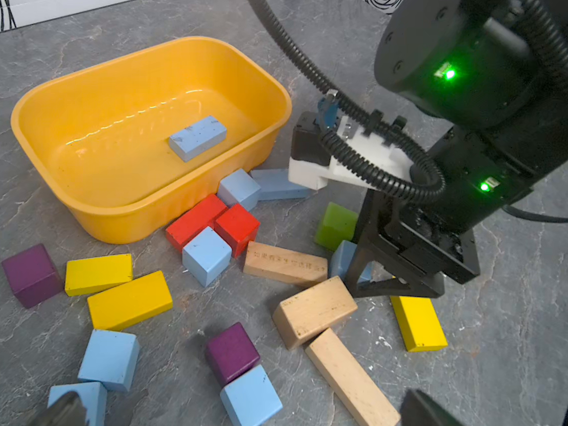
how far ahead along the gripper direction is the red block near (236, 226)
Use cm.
Estimated 20 centimetres.

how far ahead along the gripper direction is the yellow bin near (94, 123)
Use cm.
Estimated 30 centimetres.

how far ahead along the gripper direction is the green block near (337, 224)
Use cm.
Estimated 21 centimetres.

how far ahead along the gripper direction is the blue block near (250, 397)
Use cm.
Estimated 9 centimetres.

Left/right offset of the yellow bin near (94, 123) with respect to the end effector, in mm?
It comes to 159 millimetres to the left.

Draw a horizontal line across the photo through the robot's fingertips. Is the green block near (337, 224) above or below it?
In the photo, the green block near (337, 224) is above the robot's fingertips.

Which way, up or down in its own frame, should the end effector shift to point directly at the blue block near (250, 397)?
In the end effector's frame, pointing straight at the blue block near (250, 397) requires the gripper to move down.

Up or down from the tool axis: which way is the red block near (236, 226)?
In gripper coordinates, the vertical direction toward the red block near (236, 226) is down.

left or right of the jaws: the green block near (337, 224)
I'm going with right.

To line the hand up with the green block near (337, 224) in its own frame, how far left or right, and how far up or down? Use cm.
Move 9 centimetres to the right and 7 centimetres down.

